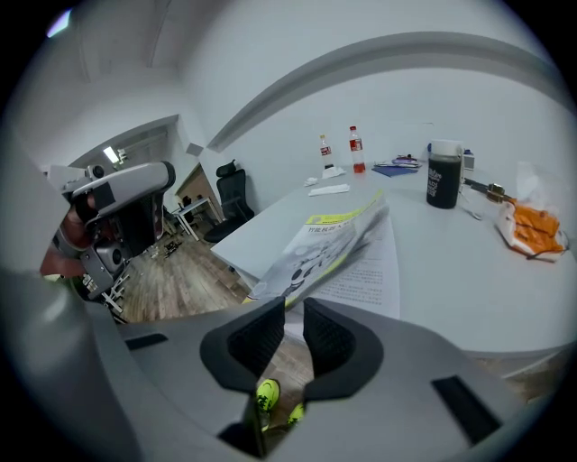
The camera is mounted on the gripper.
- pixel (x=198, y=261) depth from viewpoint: 204 centimetres
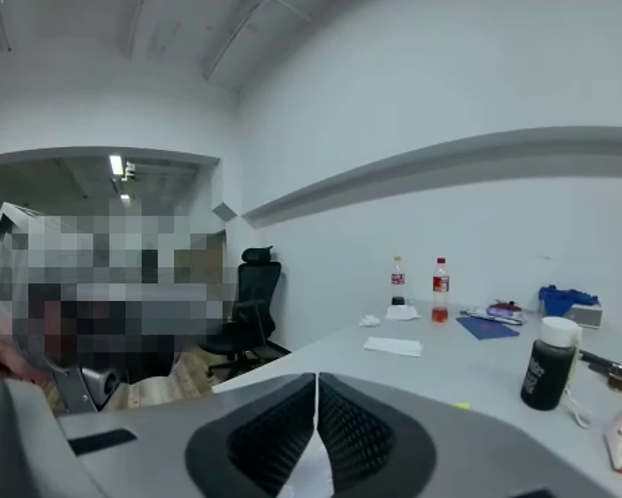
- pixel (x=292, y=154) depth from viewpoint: 155 centimetres
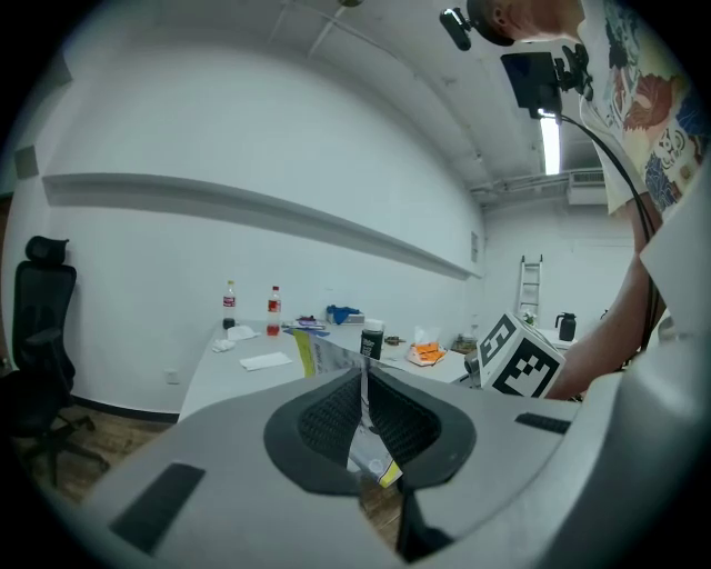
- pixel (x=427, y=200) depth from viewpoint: 172 centimetres
